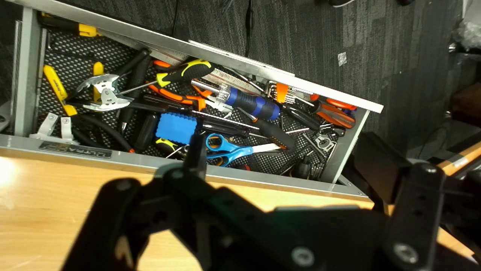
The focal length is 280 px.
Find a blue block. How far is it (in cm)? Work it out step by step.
Position in the image: (176, 127)
Edges: (158, 122), (194, 132)
Size in pixels = √((194 − 158)² + (132 − 122)²) = 37 px
Real size ≈ 5.6 cm
Distance from the camera = focal length × real size ÷ size in pixels = 280 × 5.6 ÷ 37 = 42.4 cm
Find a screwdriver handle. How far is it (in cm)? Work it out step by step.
Position in the image: (259, 107)
Edges: (249, 113), (256, 96)
Size in pixels = √((256 − 249)² + (113 − 96)²) = 18 px
Real size ≈ 3.2 cm
Distance from the camera = focal length × real size ÷ size in pixels = 280 × 3.2 ÷ 18 = 49.8 cm
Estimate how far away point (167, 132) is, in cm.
43.7
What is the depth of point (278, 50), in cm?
120.2
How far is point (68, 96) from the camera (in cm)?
39.6
